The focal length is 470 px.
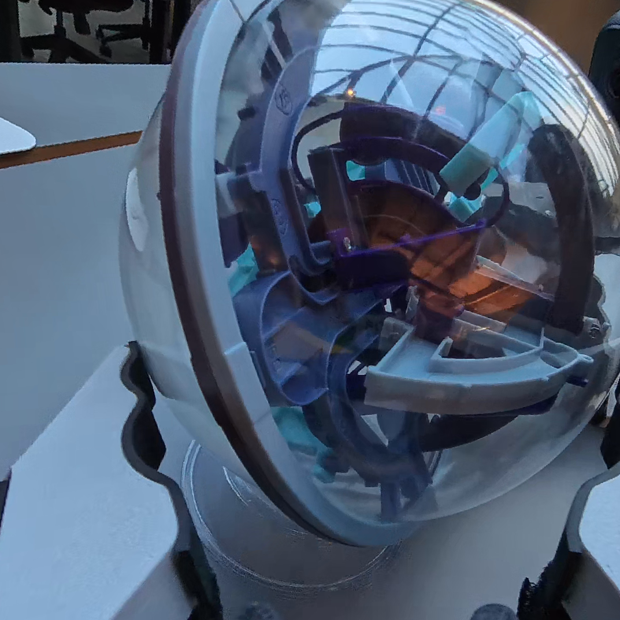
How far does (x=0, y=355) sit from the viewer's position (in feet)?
0.818

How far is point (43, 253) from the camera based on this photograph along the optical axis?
32.4 centimetres

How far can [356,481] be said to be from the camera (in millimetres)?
102

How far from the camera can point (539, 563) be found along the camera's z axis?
8.46 inches

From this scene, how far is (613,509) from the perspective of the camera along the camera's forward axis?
63mm

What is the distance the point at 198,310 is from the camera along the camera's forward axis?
0.088 metres

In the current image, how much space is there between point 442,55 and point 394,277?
53 millimetres

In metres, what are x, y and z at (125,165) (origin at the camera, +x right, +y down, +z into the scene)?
(-0.153, -0.121, 0.465)

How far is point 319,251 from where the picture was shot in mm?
102

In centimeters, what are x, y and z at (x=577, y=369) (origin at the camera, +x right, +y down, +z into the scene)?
(6.4, 1.4, 10.0)

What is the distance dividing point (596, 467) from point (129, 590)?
32.7cm

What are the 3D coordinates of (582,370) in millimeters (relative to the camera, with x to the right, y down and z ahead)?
(66, 15, 101)

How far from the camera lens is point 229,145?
10.1cm

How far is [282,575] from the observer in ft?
0.608

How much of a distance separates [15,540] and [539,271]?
110 mm
